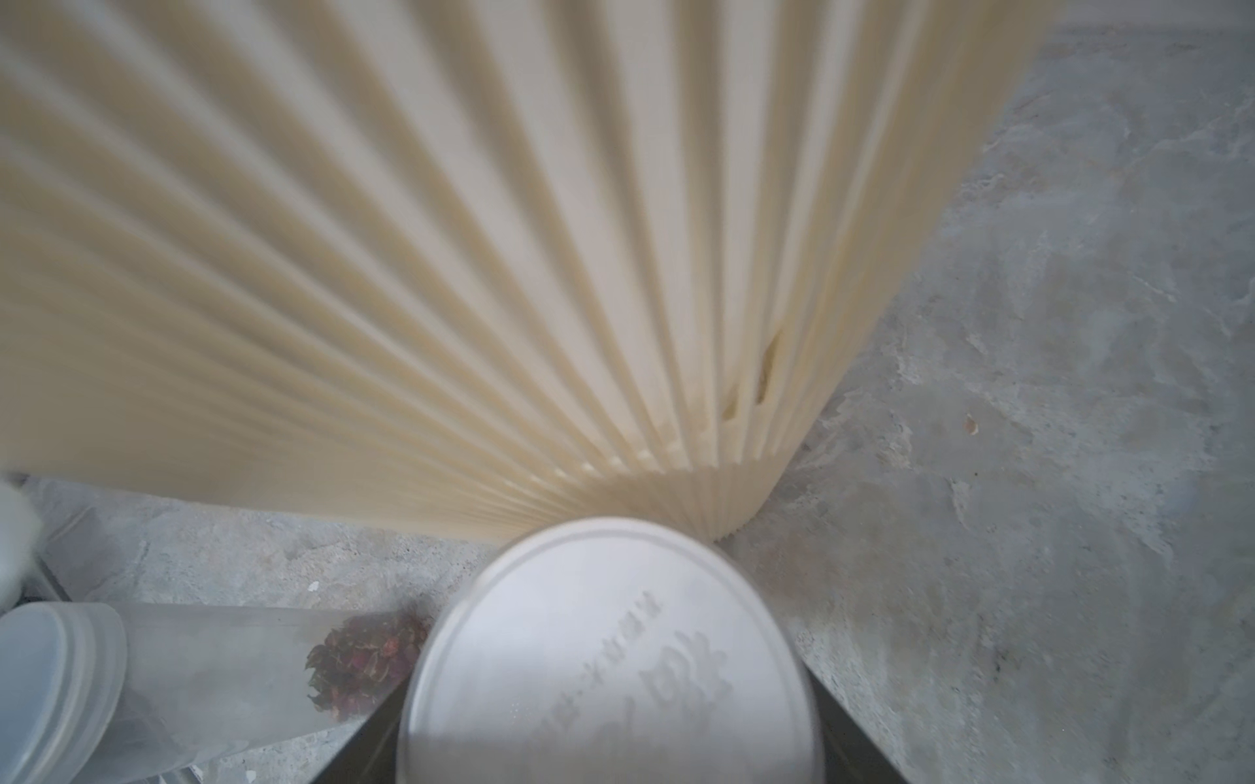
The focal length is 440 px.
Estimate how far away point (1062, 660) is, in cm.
20.5
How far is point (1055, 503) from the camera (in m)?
0.228
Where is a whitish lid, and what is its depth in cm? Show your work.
Location: (608, 662)
Edge pixels: (424, 651), (791, 651)
Size in pixels = 791 − 424 = 367 px
True size ≈ 5.8 cm
Depth = focal length × true size / size in pixels = 440 × 5.8 / 367 = 7.0 cm
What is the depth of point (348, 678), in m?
0.238
